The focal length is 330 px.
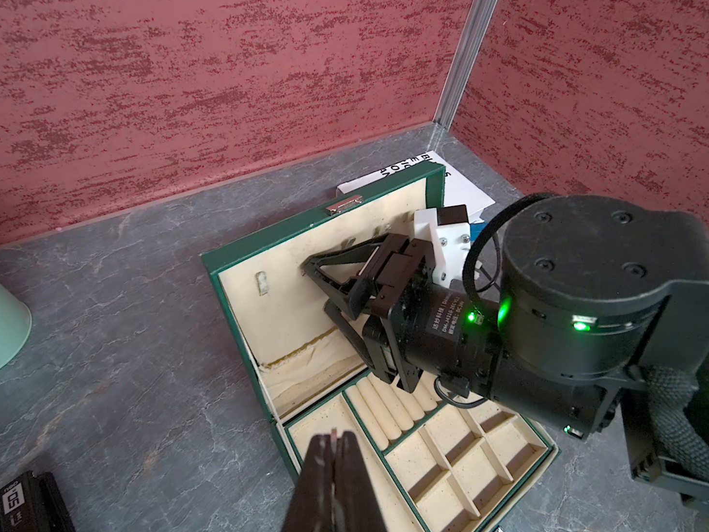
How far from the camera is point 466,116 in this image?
790 millimetres

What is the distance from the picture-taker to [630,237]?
5.04 inches

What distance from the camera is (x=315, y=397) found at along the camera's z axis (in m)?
0.322

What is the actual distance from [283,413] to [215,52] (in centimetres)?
45.5

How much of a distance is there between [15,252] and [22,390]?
20.2 centimetres

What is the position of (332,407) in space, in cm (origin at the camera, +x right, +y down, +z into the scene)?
(-2.4, 13.4, 33.0)

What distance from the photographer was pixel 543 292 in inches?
4.87

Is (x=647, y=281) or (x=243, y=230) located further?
(x=243, y=230)

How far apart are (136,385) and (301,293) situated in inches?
9.12

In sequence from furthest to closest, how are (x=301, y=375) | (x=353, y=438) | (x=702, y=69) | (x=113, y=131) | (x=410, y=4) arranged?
(x=410, y=4), (x=702, y=69), (x=113, y=131), (x=301, y=375), (x=353, y=438)

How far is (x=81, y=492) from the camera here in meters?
0.293

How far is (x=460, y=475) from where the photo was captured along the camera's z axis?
1.051 ft

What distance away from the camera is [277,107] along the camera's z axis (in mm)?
563

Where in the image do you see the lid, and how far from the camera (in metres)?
(290, 297), 0.288 metres

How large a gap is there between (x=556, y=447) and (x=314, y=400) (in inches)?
9.42

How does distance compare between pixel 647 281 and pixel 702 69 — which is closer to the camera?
pixel 647 281

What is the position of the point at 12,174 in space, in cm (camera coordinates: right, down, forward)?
(-45.2, -11.3, 40.0)

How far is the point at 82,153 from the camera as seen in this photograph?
43.2 cm
